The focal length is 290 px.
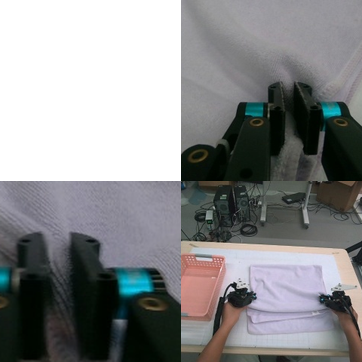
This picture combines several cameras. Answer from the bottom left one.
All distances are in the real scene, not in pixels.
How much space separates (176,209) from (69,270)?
0.065 metres

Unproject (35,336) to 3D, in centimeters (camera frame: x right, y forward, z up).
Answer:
(-1.5, 7.9, -1.8)

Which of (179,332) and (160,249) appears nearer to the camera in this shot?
(179,332)

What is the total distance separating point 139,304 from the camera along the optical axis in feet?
0.249

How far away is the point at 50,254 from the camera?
0.315ft

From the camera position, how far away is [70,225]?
0.109 metres

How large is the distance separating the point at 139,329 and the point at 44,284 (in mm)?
25

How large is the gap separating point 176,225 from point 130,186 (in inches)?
1.03

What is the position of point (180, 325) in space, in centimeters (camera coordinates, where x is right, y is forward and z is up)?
(1.9, 7.0, -1.2)

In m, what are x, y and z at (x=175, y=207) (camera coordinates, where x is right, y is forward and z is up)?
(0.037, 0.136, 0.029)

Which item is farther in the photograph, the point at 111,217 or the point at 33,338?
the point at 111,217

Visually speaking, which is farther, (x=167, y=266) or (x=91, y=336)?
(x=167, y=266)

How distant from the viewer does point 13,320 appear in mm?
63

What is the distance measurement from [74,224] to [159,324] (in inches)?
2.16

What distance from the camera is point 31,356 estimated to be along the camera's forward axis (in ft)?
0.263

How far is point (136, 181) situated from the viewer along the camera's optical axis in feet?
0.451

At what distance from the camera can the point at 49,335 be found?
0.286 ft

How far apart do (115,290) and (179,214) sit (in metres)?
0.070

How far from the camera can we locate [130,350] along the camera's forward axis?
0.076 metres

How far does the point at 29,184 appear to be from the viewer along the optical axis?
0.353 feet
